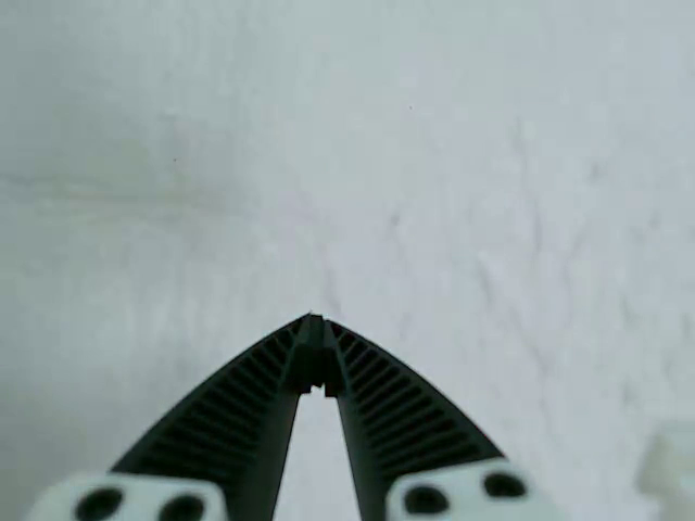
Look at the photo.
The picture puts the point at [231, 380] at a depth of 103 mm.
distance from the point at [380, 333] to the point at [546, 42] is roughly 123 mm
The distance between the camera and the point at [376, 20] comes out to 178 mm.
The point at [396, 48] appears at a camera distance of 179 mm.
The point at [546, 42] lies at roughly 178 mm from the camera.
